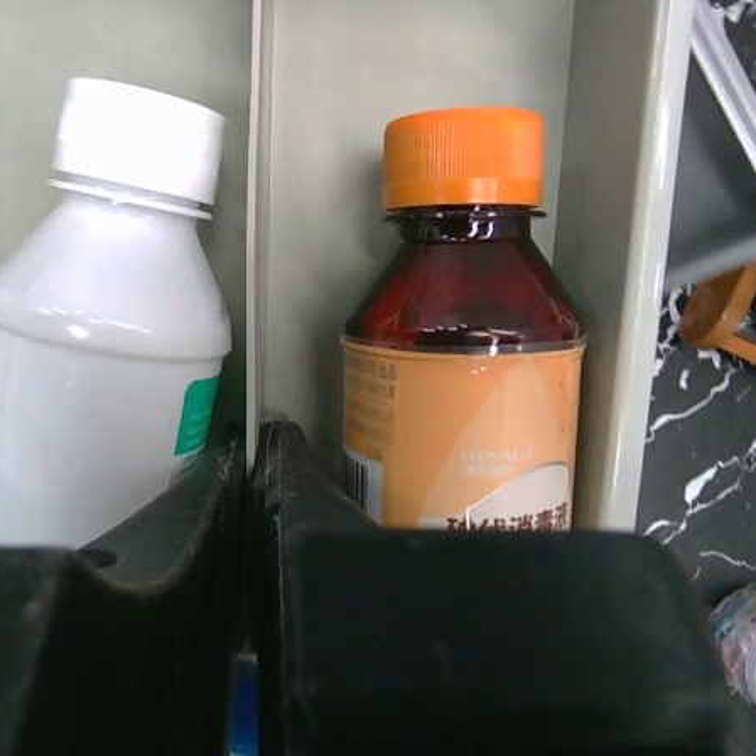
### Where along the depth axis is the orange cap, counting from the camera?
about 4.2 inches

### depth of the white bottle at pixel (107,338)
about 4.2 inches

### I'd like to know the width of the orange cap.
about 0.6 inches

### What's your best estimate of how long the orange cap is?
about 1.0 inches

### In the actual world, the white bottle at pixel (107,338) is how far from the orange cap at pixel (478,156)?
about 2.6 inches

